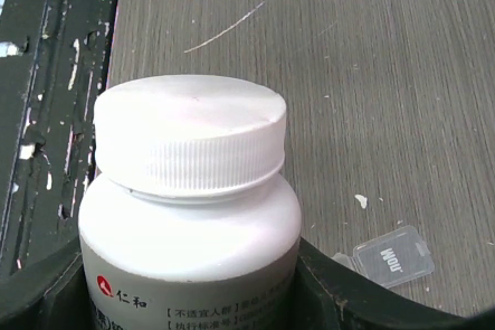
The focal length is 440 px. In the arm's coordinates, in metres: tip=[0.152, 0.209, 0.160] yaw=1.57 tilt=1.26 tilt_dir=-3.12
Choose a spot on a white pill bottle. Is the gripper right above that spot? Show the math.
White pill bottle: pixel (189, 211)
Where the gripper would land: (190, 231)
Offset right in the picture ≈ 0.006 m
Offset up in the picture ≈ -0.014 m, ignoring height (the point only appears above the landing spot because of the viewpoint)
Picture right, in the arm's axes = (cos(yaw), sin(yaw)) = (cos(1.57), sin(1.57)) = (0.001, 1.000)
Picture up, in the arm's axes = (-sin(yaw), cos(yaw)) = (-1.000, 0.001)
Move = offset right × picture right + offset up × picture up = 0.006 × (0.001, 1.000) + (-0.014) × (-1.000, 0.001) = (0.014, 0.006) m
Target = tip + move = (0.152, 0.209) + (0.014, 0.006) = (0.166, 0.215) m
Length of the move = √(0.014² + 0.006²) = 0.015 m
Lined up (within 0.02 m)? 0.015 < 0.02, so yes
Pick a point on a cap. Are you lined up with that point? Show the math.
Cap: pixel (187, 134)
Where the gripper would land: (190, 231)
Offset right in the picture ≈ 0.007 m
Offset up in the picture ≈ -0.003 m
Picture right, in the arm's axes = (cos(yaw), sin(yaw)) = (cos(1.57), sin(1.57)) = (0.001, 1.000)
Picture up, in the arm's axes = (-sin(yaw), cos(yaw)) = (-1.000, 0.001)
Move = offset right × picture right + offset up × picture up = 0.007 × (0.001, 1.000) + (-0.003) × (-1.000, 0.001) = (0.003, 0.007) m
Target = tip + move = (0.152, 0.209) + (0.003, 0.007) = (0.155, 0.216) m
Length of the move = √(0.003² + 0.007²) = 0.008 m
Lined up (within 0.02 m)? 0.008 < 0.02, so yes
